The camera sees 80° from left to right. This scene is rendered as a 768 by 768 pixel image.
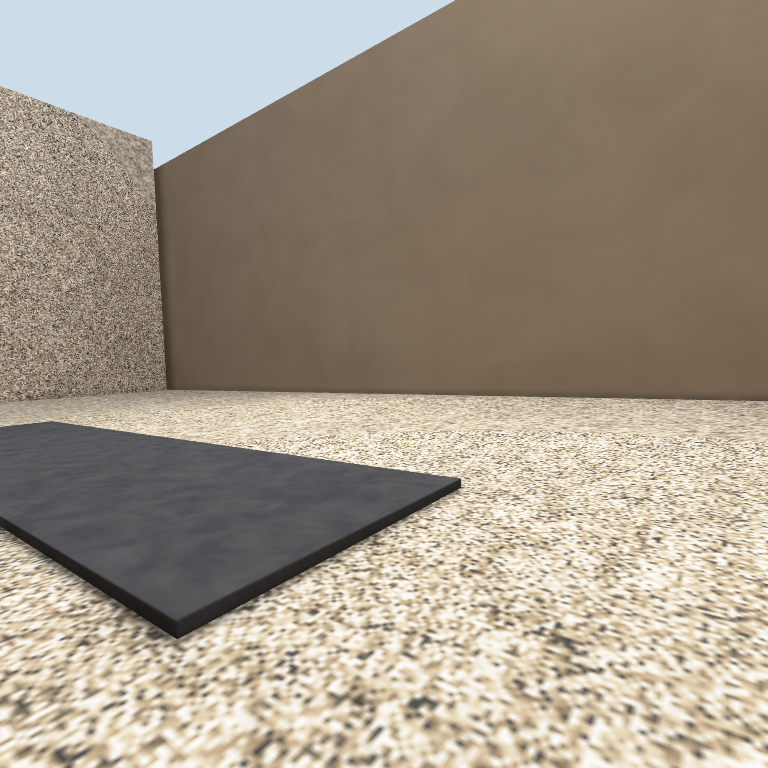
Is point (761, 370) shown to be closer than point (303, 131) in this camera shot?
Yes

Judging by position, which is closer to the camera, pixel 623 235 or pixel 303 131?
pixel 623 235

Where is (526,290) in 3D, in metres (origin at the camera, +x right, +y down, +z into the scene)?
(0.679, -0.446, 2.159)

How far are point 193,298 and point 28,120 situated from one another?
1622 mm

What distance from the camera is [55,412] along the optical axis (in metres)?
2.231

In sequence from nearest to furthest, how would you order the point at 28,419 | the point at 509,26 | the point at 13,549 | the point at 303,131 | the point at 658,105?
1. the point at 13,549
2. the point at 658,105
3. the point at 28,419
4. the point at 509,26
5. the point at 303,131

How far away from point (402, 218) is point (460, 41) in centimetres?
88.3

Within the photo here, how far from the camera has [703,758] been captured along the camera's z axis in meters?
0.218

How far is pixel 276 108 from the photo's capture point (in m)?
3.100

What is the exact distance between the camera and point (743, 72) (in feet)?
5.388

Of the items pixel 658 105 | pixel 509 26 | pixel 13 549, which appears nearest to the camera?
pixel 13 549

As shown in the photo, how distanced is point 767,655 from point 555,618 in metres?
0.127

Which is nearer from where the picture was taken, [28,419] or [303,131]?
[28,419]

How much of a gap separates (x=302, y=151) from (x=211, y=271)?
1.263 meters

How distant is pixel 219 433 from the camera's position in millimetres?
1337

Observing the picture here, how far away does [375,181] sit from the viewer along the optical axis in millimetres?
2644

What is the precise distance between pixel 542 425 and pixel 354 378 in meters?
1.690

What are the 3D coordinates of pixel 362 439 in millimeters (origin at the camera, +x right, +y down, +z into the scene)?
(-54, 141, 1147)

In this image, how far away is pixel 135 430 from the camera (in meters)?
1.468

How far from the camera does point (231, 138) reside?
3409mm

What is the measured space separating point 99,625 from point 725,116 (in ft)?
7.604

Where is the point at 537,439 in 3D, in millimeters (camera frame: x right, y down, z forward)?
(360, 130, 1063)

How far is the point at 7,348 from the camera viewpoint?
318.4 centimetres
